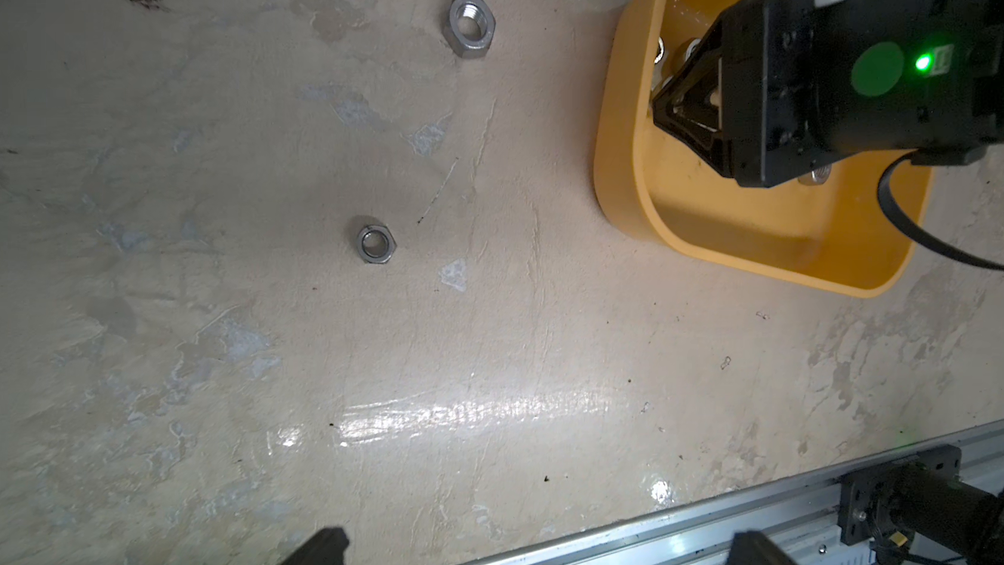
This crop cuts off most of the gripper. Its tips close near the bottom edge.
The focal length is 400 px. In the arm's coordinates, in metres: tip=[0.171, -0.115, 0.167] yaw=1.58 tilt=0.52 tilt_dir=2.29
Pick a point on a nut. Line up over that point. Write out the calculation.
Nut: pixel (468, 27)
Going straight down, the gripper lands at: (439, 379)
Gap right in the picture ≈ 0.022 m
Gap up in the picture ≈ 0.179 m
Picture right, in the arm's axes = (cos(yaw), sin(yaw)) = (cos(1.58), sin(1.58)) = (-0.009, 1.000)
Picture up, in the arm's axes = (-sin(yaw), cos(yaw)) = (-1.000, -0.009)
Move = gap right × picture right + gap up × picture up = 0.022 × (-0.009, 1.000) + 0.179 × (-1.000, -0.009) = (-0.179, 0.020) m
Target = tip + move = (0.171, -0.115) + (-0.179, 0.020) = (-0.008, -0.095) m
Length of the move = √((-0.179)² + 0.020²) = 0.180 m
Already lined up (within 0.02 m)? 0.180 ≥ 0.02, so no
